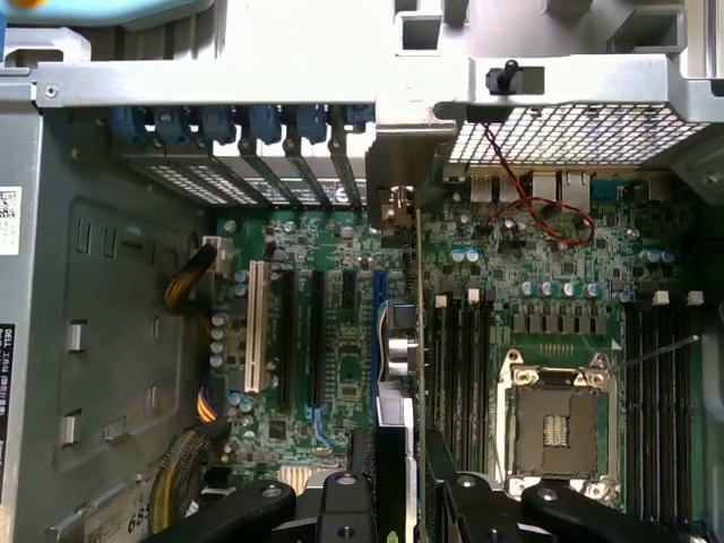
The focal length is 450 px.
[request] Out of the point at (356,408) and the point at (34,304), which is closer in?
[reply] The point at (34,304).
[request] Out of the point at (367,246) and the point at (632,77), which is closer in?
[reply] The point at (632,77).
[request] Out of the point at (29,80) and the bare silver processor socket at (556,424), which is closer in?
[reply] The point at (29,80).
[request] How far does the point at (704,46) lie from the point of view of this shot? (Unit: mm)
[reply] Approximately 315 mm.
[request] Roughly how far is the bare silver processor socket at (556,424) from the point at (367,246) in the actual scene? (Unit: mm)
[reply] Approximately 169 mm.
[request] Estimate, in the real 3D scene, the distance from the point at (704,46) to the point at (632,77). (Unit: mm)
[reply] Approximately 248 mm.
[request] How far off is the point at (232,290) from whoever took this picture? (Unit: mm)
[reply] Approximately 306 mm.
